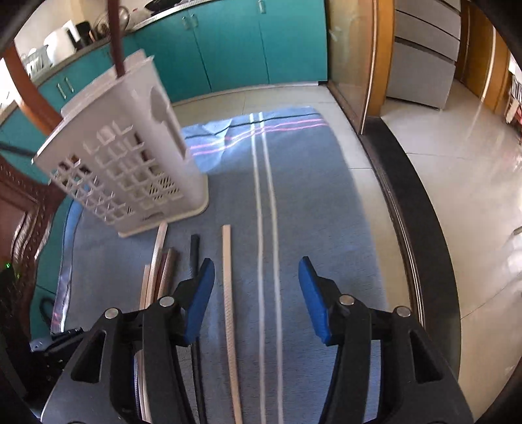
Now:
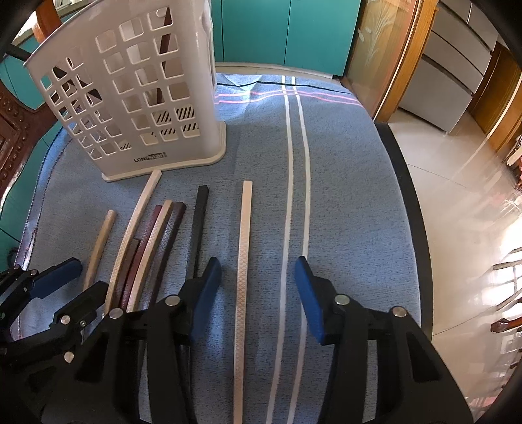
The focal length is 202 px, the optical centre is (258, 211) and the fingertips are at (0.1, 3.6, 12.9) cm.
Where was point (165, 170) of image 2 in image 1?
[168, 223]
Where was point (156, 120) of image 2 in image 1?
[148, 190]
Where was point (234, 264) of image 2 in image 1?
[222, 292]
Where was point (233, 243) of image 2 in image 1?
[219, 276]
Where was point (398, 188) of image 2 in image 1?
[364, 199]
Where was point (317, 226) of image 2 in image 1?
[285, 251]
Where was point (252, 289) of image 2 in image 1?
[238, 309]
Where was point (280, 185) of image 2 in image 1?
[251, 223]
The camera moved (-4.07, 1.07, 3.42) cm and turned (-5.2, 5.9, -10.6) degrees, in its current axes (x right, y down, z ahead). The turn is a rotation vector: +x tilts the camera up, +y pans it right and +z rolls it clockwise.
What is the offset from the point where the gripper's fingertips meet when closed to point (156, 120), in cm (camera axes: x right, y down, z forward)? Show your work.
Same point in image 1: (148, 190)
Lens distortion: large, but it has little effect on this depth
Without the rotation = (148, 190) rotated by (5.2, -5.9, 10.6) degrees = (125, 146)
Disparity in x = 125 - 156 = -31 px
Pixels from centre = 125 - 258 = -133 px
Depth = (focal length * move right - pixels from centre * move ahead) / disparity = (202 * (-4.07) - (-133) * 3.42) / (-31) = (-822.14 - (-454.86)) / (-31) = -367.28 / (-31) = 11.8 cm
Right of the camera ~ -7.1 cm
Down from the camera ~ -6.5 cm
From the fingertips = (right, down, depth) - fingertips = (-7.1, -6.5, 11.8) - (0.1, 3.6, 12.9) = (-7.2, -10.1, -1.1) cm
If I closed now, would that point be between the fingertips? no
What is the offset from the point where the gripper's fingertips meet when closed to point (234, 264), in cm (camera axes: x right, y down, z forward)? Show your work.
Same point in image 1: (222, 292)
Lens distortion: too large to triangulate
Estimated depth ~ 12.3 cm
Right of the camera = (x - centre x) * depth / focal length = (234 - 258) * 12.3 / 202 = -1.5 cm
Down from the camera = (y - centre y) * depth / focal length = (264 - 211) * 12.3 / 202 = 3.2 cm
From the fingertips = (right, down, depth) - fingertips = (-1.5, 3.2, 12.3) - (0.1, 3.6, 12.9) = (-1.6, -0.4, -0.6) cm
If I closed now, would that point be between the fingertips? yes
